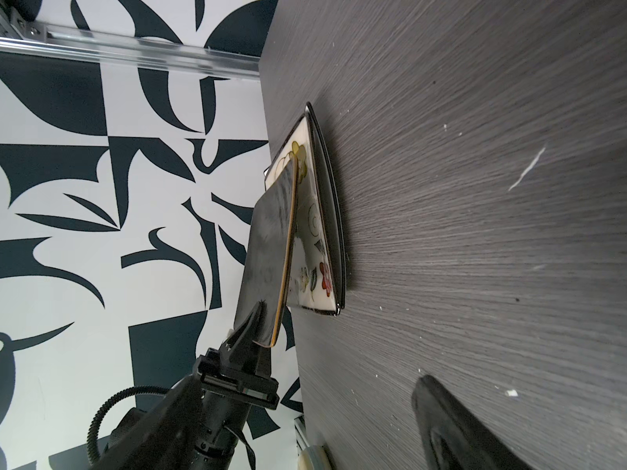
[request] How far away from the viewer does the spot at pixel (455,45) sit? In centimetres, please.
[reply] 16.2 cm
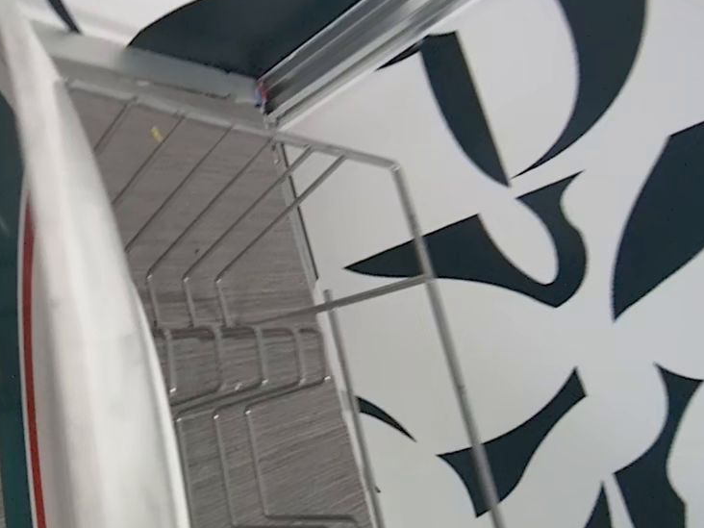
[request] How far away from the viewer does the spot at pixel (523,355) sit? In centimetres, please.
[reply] 46.2 cm
